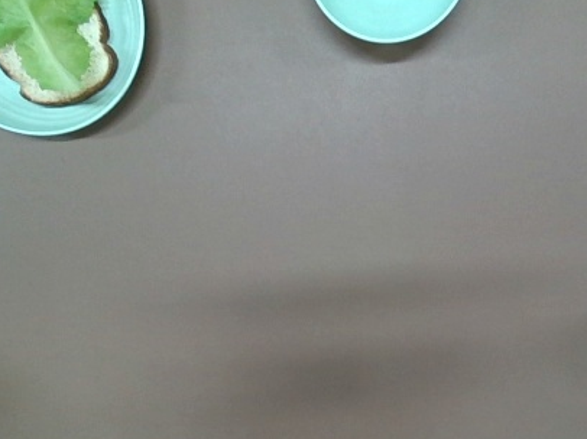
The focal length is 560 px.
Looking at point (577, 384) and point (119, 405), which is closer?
point (577, 384)

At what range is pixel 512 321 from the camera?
532mm

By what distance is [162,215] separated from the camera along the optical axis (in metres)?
0.56

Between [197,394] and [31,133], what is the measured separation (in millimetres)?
293

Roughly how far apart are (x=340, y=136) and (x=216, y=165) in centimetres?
12.1

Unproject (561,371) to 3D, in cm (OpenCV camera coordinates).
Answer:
(27.3, 15.5, 53.1)

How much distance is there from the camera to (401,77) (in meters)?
0.52

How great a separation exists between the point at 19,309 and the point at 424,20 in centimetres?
47.8

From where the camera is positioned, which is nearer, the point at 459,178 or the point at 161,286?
the point at 459,178

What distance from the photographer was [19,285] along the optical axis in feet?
1.93

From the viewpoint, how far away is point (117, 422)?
593 mm

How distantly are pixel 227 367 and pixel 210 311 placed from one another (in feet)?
0.20

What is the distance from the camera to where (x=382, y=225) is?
53.8 centimetres

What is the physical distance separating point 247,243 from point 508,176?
0.26 metres

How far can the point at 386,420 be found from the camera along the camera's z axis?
55.8cm

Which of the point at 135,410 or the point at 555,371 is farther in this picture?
the point at 135,410

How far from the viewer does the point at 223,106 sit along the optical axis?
0.55m

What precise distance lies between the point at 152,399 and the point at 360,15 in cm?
42.7

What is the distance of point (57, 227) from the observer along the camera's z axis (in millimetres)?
577

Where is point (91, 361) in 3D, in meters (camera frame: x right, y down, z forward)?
(-0.205, 0.147, 0.588)

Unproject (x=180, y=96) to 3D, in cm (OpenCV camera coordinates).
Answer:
(-10.3, -11.3, 54.9)
